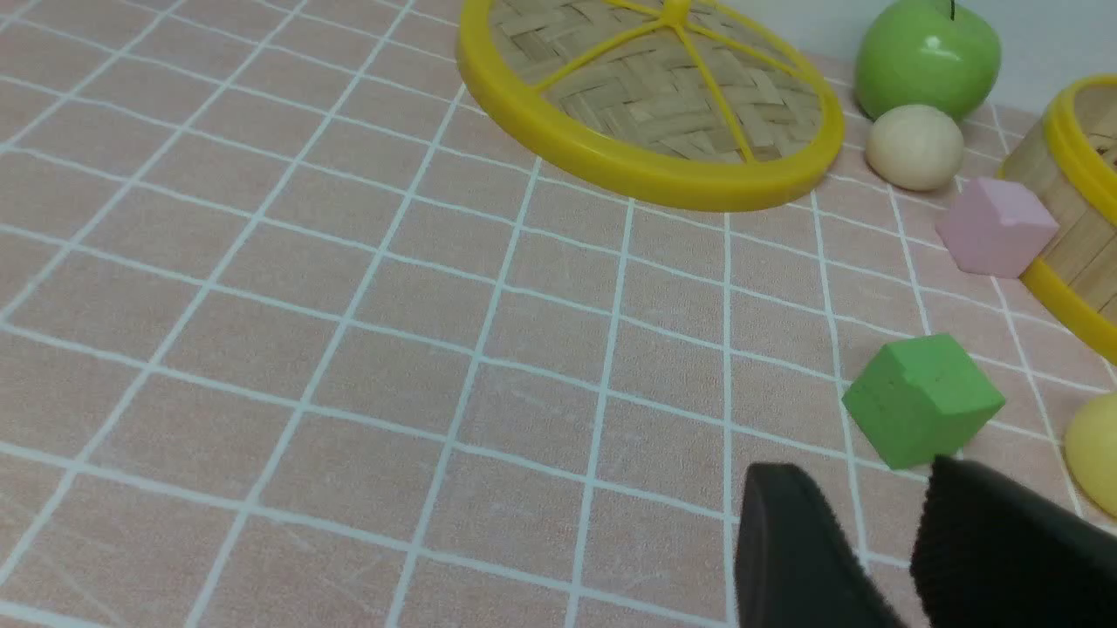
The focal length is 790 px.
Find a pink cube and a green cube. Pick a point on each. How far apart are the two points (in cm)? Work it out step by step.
Pink cube: pixel (998, 228), depth ≈ 37.5 cm
Green cube: pixel (921, 399), depth ≈ 27.0 cm
Gap in the image plane ≈ 11.0 cm
Depth gap = 37.5 - 27.0 = 10.5 cm
Straight-line distance = √(gap in the image plane² + depth gap²) = √(11.0² + 10.5²) = 15.2 cm
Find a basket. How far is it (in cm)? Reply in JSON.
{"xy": [1060, 162], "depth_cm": 38.9}
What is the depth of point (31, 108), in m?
0.30
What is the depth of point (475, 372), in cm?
26.4
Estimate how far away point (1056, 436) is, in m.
0.33
